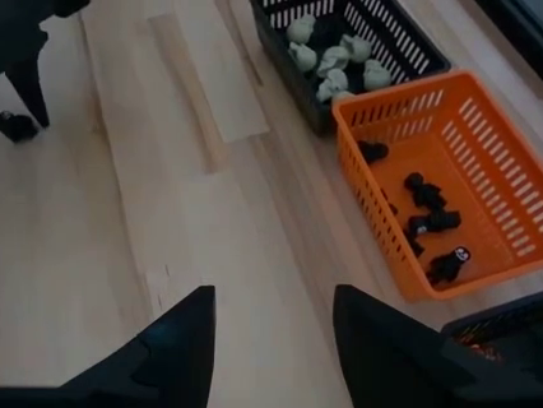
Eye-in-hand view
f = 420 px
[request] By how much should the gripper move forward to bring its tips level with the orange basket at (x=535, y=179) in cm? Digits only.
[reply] 17.2
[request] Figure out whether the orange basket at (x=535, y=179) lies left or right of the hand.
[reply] right
